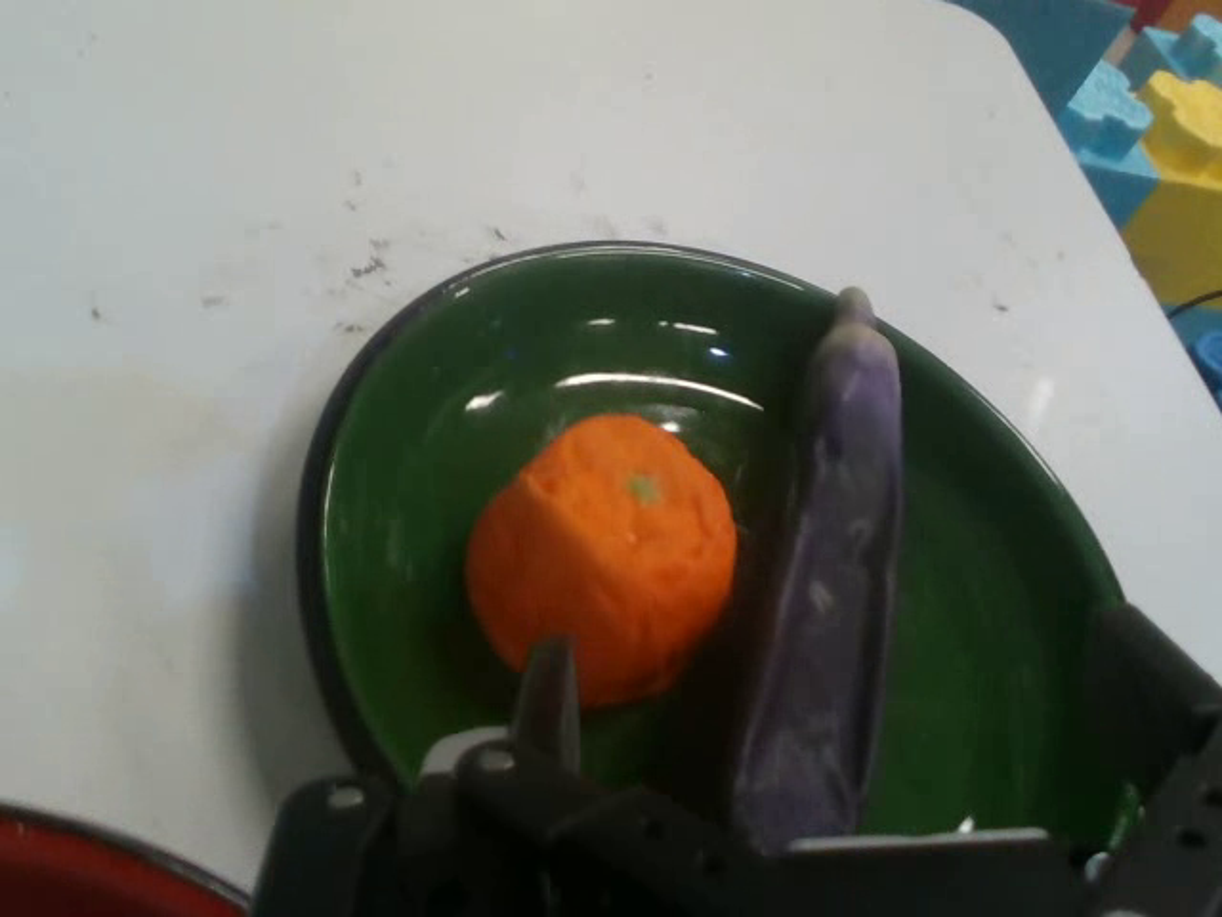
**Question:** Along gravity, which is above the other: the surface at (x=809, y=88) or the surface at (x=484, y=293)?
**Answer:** surface at (x=484, y=293)

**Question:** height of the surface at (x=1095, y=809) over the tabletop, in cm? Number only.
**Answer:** 2.7

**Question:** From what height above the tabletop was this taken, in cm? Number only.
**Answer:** 24.9

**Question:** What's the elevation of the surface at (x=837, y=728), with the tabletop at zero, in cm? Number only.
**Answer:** 3.9

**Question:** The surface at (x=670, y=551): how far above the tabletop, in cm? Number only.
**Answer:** 5.1

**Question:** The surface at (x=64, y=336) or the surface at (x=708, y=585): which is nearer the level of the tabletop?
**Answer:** surface at (x=64, y=336)

